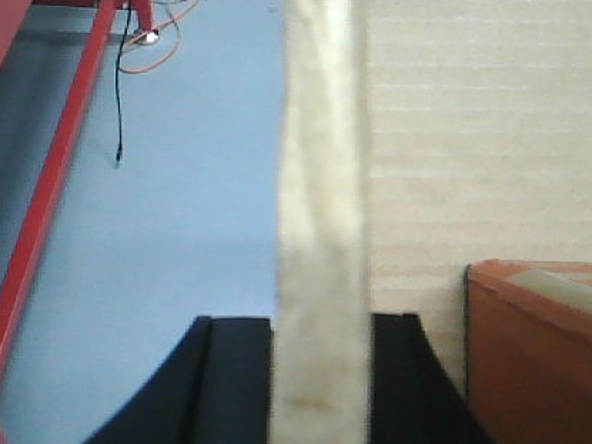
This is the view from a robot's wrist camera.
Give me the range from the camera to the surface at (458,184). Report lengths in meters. roughly 0.257 m
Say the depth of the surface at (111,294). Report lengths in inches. roughly 42.7 in
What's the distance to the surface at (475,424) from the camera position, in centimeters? roughly 8.8 cm
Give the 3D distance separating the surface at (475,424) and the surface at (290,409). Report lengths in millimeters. roughly 25 mm
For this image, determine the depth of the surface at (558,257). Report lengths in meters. roughly 0.258 m
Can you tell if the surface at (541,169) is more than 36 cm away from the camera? no
